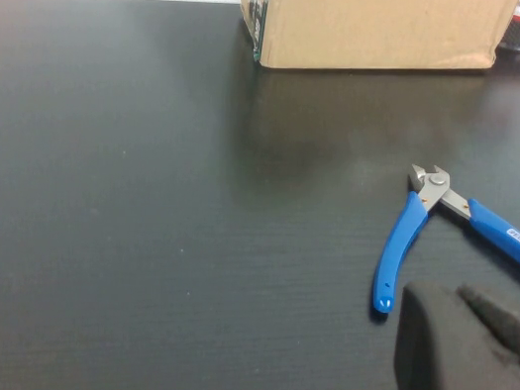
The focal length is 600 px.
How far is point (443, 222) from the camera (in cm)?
34.2
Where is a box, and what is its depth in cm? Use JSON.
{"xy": [382, 13], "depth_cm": 45.5}
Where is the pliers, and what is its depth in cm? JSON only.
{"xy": [435, 186], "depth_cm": 35.5}
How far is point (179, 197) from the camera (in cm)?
34.5
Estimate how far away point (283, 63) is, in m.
0.481
